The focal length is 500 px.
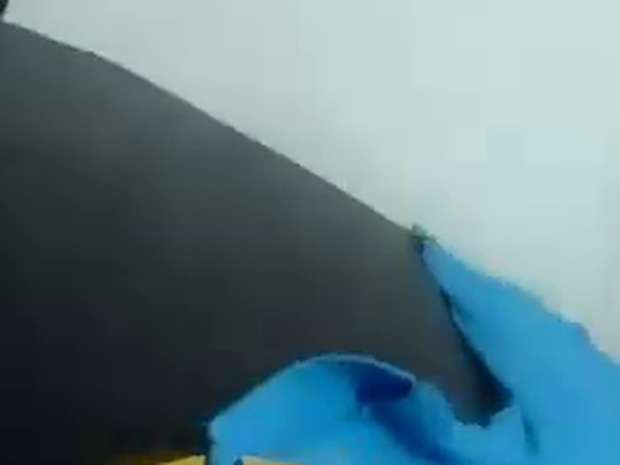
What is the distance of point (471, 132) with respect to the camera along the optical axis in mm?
607

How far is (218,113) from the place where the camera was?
600mm

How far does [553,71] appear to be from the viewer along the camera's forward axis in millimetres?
579

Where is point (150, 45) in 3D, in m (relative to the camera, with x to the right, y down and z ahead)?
(-0.193, -0.236, 0.565)

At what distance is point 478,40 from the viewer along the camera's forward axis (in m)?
0.57

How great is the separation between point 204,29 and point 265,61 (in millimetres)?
85

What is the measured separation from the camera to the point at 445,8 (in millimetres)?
557

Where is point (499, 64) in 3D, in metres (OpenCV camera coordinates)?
(0.248, -0.213, 0.578)

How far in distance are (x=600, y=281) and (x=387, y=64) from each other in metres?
0.46

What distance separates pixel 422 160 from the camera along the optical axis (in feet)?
2.03

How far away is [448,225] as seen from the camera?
646mm

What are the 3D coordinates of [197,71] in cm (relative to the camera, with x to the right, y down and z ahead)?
(-13.4, -20.0, 57.7)

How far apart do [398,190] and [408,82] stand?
0.14 meters

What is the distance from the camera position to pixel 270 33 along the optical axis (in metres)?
0.57

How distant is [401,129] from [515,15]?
22.2 centimetres

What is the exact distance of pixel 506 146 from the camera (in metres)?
0.61

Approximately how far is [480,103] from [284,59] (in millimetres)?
255

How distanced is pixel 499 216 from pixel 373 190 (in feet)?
0.59
